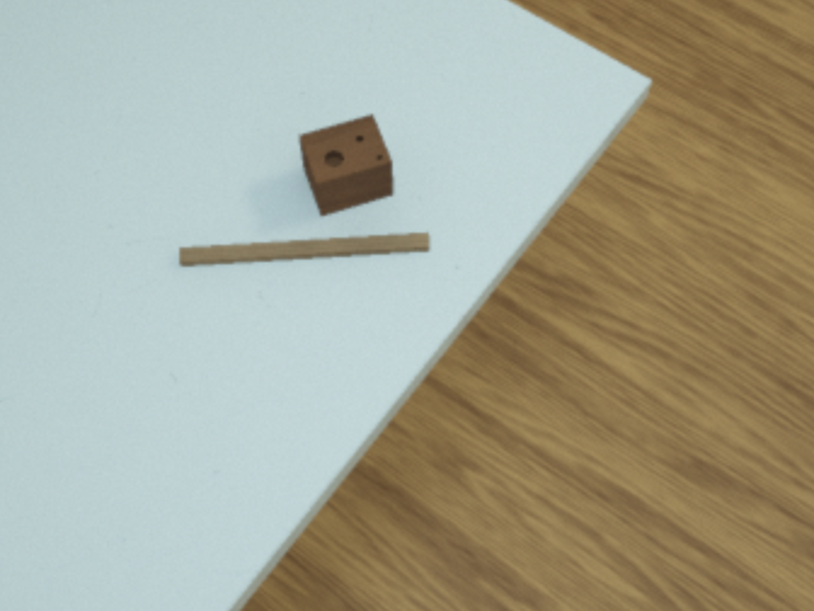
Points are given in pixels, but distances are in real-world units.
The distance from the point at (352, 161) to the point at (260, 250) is 108mm.
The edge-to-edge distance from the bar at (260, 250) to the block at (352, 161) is 26mm.
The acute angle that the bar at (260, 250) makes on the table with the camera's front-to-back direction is 87°.
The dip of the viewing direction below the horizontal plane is 64°.
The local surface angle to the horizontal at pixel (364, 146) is 1°.
